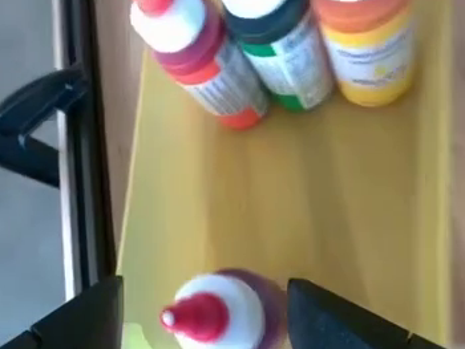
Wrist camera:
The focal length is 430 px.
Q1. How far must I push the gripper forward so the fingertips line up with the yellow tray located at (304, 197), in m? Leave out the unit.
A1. 0.118

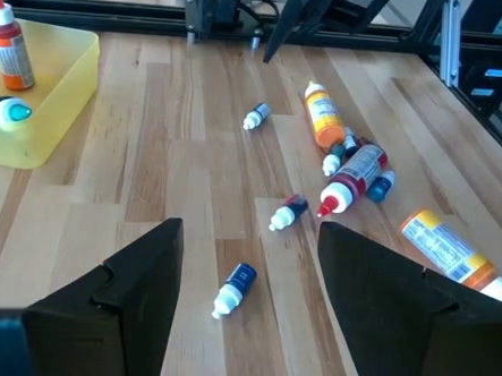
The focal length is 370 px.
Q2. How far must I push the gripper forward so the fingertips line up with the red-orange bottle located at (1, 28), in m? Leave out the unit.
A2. 0.321

